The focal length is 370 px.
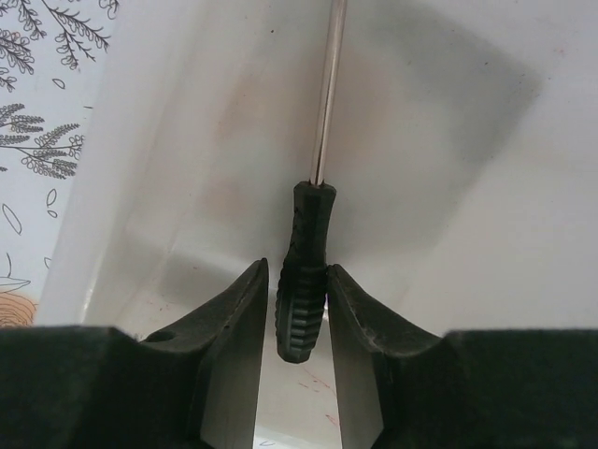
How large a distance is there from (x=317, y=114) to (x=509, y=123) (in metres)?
0.072

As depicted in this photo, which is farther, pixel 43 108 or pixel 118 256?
pixel 118 256

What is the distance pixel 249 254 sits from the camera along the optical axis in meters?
0.154

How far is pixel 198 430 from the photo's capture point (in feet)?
0.206

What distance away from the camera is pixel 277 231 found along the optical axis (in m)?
0.150

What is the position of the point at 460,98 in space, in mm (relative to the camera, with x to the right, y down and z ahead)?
(58, -45, 132)

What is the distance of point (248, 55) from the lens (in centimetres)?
12.5

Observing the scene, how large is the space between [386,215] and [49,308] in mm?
152

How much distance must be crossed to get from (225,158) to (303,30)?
52 mm

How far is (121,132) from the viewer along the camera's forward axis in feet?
0.439

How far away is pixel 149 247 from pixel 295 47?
3.80 inches

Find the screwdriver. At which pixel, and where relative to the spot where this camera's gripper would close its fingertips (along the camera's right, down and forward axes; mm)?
(305, 271), offset (3, -1, -11)

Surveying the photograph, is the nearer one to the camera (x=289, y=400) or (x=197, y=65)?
(x=197, y=65)

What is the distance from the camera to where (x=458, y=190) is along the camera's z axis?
146mm

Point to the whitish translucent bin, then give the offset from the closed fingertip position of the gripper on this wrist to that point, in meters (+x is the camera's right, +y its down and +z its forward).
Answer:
(448, 187), offset (0.060, -0.033, -0.004)

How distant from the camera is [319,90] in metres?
0.130

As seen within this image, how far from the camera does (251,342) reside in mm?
105

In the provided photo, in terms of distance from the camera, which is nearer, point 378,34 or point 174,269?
point 378,34

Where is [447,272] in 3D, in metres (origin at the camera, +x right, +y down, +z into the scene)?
(0.064, 0.022, 0.160)
